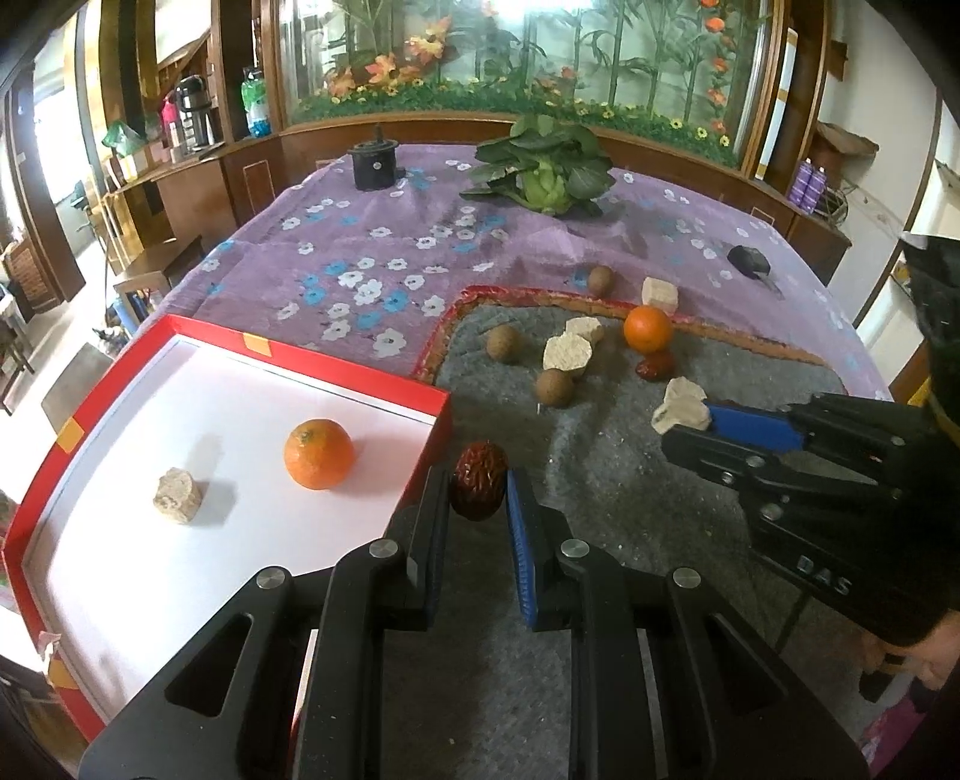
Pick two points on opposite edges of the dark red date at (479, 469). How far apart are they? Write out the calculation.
Physical span ~ 2.9 cm
Opposite edges: (473, 521), (483, 441)
Apparent span = sqrt((483 - 473)**2 + (521 - 441)**2) = 81 px
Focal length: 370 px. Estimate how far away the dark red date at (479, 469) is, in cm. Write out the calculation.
Depth = focal length * physical span / apparent span = 370 * 2.9 / 81 = 13.2 cm
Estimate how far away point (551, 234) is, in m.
0.316
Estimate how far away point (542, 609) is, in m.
0.067
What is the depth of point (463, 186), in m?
0.443
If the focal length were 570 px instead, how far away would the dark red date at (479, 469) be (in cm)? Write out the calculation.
Depth = focal length * physical span / apparent span = 570 * 2.9 / 81 = 20.4 cm
